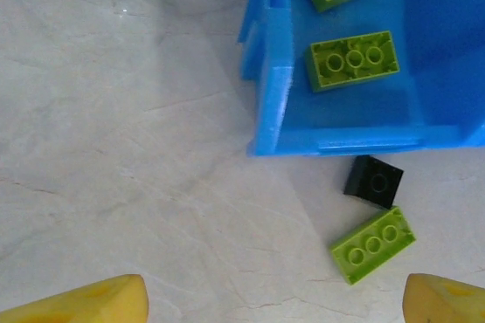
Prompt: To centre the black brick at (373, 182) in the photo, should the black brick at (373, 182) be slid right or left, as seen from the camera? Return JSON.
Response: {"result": "left"}

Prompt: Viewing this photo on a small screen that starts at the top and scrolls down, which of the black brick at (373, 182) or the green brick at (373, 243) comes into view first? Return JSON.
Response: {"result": "the black brick"}

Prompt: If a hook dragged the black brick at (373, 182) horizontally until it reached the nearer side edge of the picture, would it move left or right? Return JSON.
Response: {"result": "right"}

